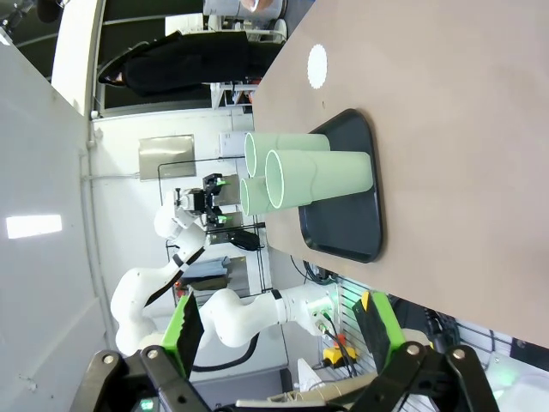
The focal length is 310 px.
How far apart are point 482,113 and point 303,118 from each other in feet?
1.631

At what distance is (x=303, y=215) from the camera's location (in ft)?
2.556

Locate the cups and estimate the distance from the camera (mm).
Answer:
(317, 179), 439 mm

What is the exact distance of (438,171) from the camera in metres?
0.346

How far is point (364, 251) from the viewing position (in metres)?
0.530

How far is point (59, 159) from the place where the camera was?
2840 mm

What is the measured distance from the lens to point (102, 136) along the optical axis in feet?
12.672

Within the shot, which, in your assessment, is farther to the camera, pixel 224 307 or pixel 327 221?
pixel 224 307

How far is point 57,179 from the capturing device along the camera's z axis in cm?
279.0

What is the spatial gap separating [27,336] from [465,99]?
108.36 inches

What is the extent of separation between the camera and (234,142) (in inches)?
172.86

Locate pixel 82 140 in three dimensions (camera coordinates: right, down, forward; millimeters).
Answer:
(-2640, -1017, 3617)

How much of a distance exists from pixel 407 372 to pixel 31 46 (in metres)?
5.208

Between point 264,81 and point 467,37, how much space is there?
2.612ft

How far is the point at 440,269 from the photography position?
359 millimetres

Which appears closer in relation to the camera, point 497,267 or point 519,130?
point 519,130

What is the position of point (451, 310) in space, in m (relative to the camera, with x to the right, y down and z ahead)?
(0.224, 0.121, 0.340)

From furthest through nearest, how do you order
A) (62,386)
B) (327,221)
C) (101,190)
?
(101,190) > (62,386) > (327,221)
